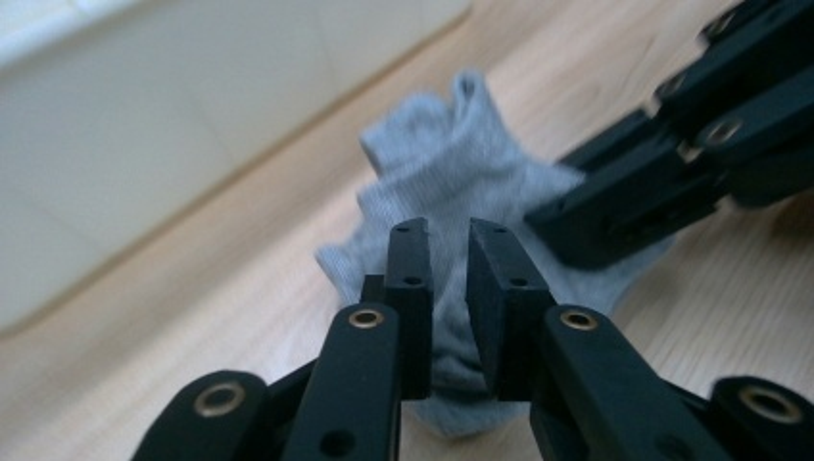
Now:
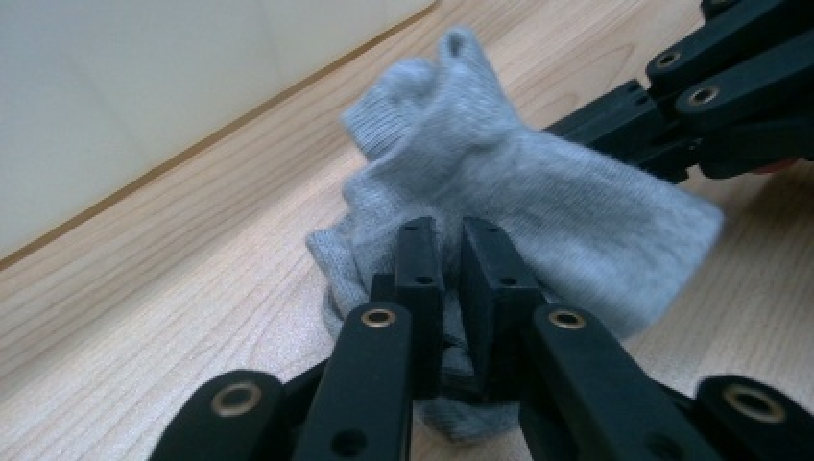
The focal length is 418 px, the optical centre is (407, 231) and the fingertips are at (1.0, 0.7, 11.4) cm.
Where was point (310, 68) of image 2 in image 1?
[360, 79]
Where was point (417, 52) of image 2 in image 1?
[450, 63]
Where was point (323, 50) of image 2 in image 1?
[371, 64]
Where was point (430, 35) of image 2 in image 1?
[462, 44]
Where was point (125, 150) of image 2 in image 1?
[217, 155]
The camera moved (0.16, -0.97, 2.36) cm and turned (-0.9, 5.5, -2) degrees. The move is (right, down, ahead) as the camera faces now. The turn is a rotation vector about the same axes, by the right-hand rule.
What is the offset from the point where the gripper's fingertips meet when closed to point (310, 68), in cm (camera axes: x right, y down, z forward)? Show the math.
Match in image 1: (360, 79)
Lens distortion: small, but there's too little parallax to triangulate reliably
Estimated depth ≈ 17.1 cm
Right of the camera = (x - centre x) · depth / focal length = (310 - 407) · 17.1 / 418 = -4.0 cm
Down from the camera = (y - centre y) · depth / focal length = (68 - 231) · 17.1 / 418 = -6.7 cm
From the fingertips = (right, down, depth) - fingertips = (-4.0, -6.7, 17.1) - (1.0, 0.7, 11.4) = (-5.0, -7.4, 5.7) cm
Would closing now pinch that exact spot? no
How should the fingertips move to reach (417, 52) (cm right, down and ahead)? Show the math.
Match in image 1: (450, 63)
Lens distortion: small
Without the rotation = (450, 63) rotated by (0.9, -5.5, 2) degrees = (416, 57)
Parallax in y = 57 - 52 = 5 px, too small to triangulate
Estimated depth ≈ 19.0 cm
Right of the camera = (x - centre x) · depth / focal length = (417 - 407) · 19.0 / 418 = 0.5 cm
Down from the camera = (y - centre y) · depth / focal length = (52 - 231) · 19.0 / 418 = -8.1 cm
From the fingertips = (right, down, depth) - fingertips = (0.5, -8.1, 19.0) - (1.0, 0.7, 11.4) = (-0.5, -8.8, 7.6) cm
Would closing now pinch that exact spot? no
